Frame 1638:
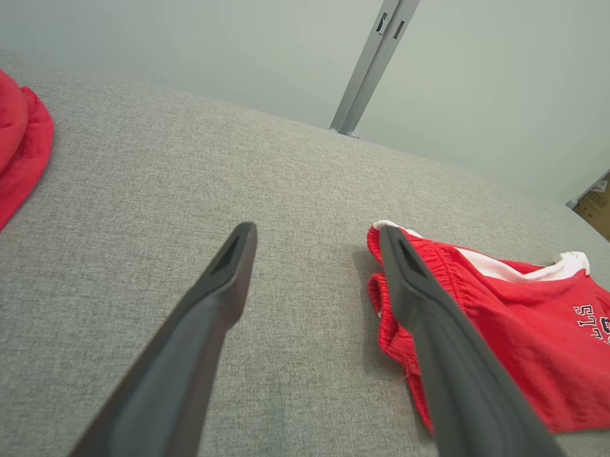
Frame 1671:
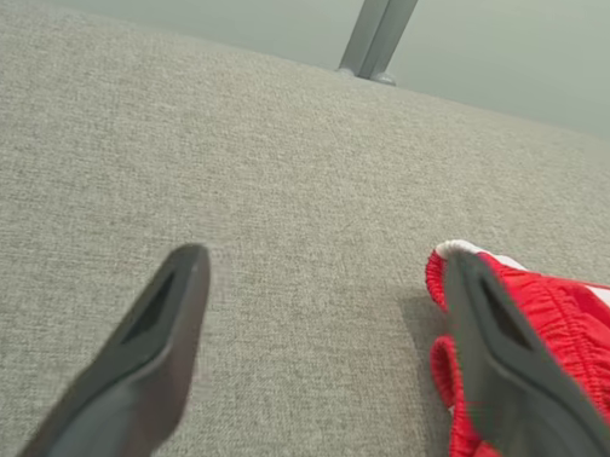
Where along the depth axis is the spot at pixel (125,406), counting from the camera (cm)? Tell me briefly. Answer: Roughly 7.6 centimetres.
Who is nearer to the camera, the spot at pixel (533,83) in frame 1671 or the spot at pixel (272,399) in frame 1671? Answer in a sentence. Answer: The nearer one is the spot at pixel (272,399) in frame 1671.
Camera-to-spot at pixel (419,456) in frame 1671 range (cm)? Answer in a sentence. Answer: The spot at pixel (419,456) in frame 1671 sits about 19.8 centimetres away.
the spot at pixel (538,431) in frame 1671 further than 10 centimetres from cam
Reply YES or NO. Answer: NO
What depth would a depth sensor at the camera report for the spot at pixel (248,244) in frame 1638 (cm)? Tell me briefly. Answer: Somewhere near 9.9 centimetres.
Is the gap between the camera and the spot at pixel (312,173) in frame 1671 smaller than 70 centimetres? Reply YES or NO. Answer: YES
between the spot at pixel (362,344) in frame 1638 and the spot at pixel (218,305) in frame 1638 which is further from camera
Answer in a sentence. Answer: The farther one is the spot at pixel (362,344) in frame 1638.
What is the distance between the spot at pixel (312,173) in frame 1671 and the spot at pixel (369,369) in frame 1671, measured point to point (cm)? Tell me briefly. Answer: Roughly 11.2 centimetres in a straight line.
